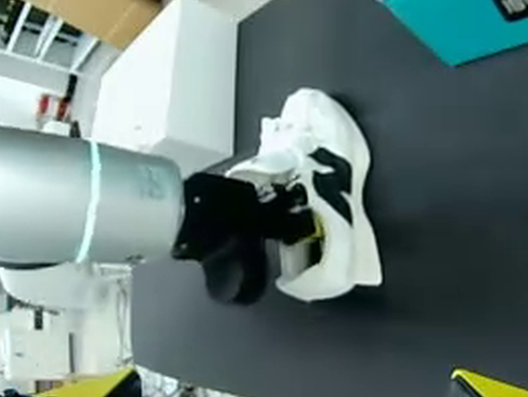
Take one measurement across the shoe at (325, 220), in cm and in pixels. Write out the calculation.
Actual size ≈ 22.5 cm
Edges: (279, 119), (355, 287)
Size in pixels = √((355 - 279)² + (287 - 119)²) = 184 px
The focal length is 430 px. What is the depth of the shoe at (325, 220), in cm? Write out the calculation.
Depth = focal length · actual size / size in pixels = 430 · 22.5 / 184 = 52.6 cm
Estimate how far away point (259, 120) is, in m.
0.704
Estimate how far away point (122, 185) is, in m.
0.298
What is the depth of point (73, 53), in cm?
485.7
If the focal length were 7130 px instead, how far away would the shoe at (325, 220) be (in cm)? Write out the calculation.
Depth = focal length · actual size / size in pixels = 7130 · 22.5 / 184 = 871.9 cm
